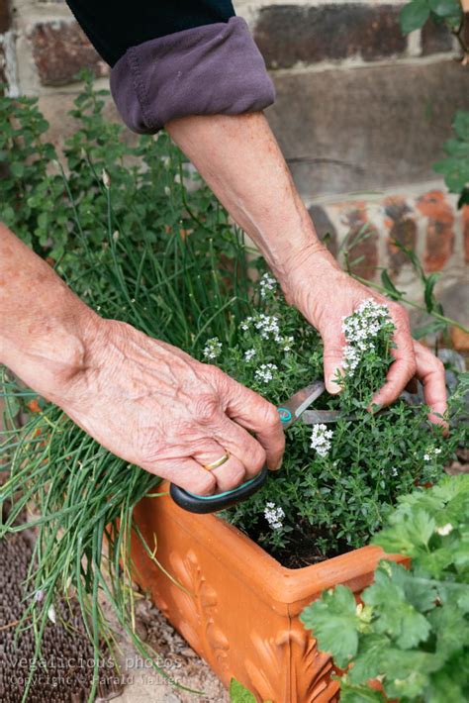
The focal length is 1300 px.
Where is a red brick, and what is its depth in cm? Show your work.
Location: (328, 33)
Opposite edges: (254, 35), (399, 31)
Span in the image = √((399 − 254)² + (35 − 31)²) = 145 px
True span ≈ 18.5 cm
Depth = focal length × true span / span in the image = 1300 × 18.5 / 145 = 165.9 cm
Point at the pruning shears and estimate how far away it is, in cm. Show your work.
Location: (258, 481)
Opposite edges: (189, 511), (324, 390)
Span in the image = √((324 − 189)² + (511 − 390)²) = 181 px
True span ≈ 15.1 cm
Depth = focal length × true span / span in the image = 1300 × 15.1 / 181 = 108.5 cm
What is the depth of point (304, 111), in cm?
169.1
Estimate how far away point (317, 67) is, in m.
1.681
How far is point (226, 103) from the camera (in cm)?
124.1
